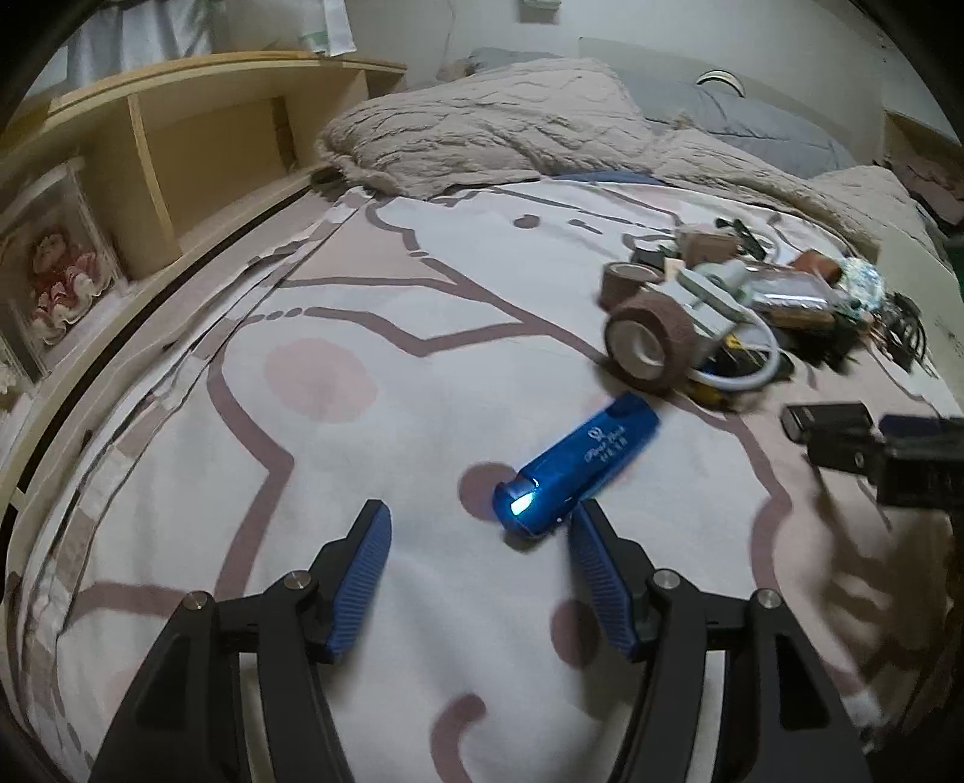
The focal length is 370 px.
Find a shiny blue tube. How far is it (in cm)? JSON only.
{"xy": [530, 504], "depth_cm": 11.3}
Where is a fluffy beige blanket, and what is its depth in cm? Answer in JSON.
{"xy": [513, 123], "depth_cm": 44.3}
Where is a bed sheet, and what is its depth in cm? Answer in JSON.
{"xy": [406, 357], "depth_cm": 17.0}
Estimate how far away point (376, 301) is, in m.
0.204
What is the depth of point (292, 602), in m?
0.065
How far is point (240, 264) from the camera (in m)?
0.331
